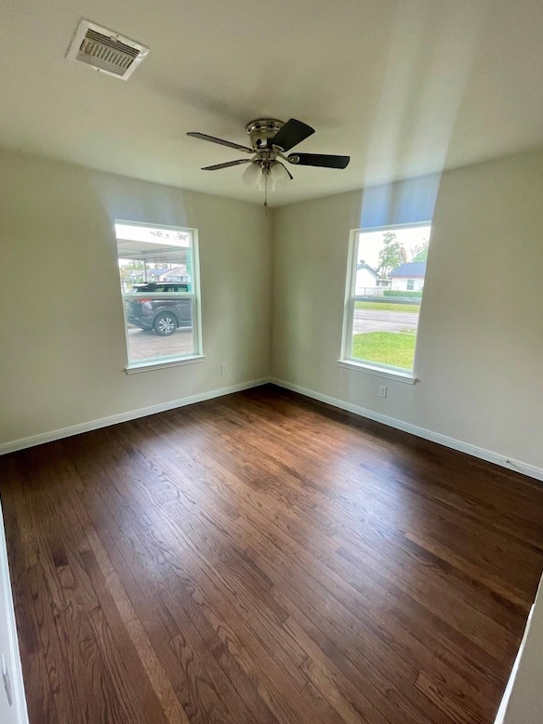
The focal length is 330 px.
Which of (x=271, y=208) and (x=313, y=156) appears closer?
(x=313, y=156)

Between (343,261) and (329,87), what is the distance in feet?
7.00

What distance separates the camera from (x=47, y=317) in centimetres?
295

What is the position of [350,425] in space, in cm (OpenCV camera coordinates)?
(86, 69, 354)

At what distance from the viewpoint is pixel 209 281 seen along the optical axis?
13.0 ft

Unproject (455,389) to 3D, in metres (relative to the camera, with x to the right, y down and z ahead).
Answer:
(1.69, 0.26, 2.98)

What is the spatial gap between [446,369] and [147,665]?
295 cm

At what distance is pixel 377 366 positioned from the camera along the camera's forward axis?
11.9 feet

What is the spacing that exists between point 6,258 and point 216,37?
2.39 meters

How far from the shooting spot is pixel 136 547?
1943 mm

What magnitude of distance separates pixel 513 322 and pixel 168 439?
3183 millimetres

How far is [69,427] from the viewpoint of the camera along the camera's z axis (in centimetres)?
324

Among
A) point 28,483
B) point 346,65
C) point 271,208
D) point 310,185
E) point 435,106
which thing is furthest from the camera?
point 271,208

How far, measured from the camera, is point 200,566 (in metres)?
1.81

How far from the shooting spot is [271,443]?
3.15 metres

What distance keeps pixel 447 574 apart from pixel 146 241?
12.2ft

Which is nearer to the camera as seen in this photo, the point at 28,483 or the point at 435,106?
the point at 435,106

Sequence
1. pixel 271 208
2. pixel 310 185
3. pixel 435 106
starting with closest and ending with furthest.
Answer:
pixel 435 106, pixel 310 185, pixel 271 208

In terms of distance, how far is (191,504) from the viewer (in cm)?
231

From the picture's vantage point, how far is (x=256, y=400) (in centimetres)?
427

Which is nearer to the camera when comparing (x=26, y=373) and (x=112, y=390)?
(x=26, y=373)

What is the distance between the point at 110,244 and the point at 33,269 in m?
0.68

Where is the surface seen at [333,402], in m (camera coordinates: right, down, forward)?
(0.77, 0.51, 4.07)
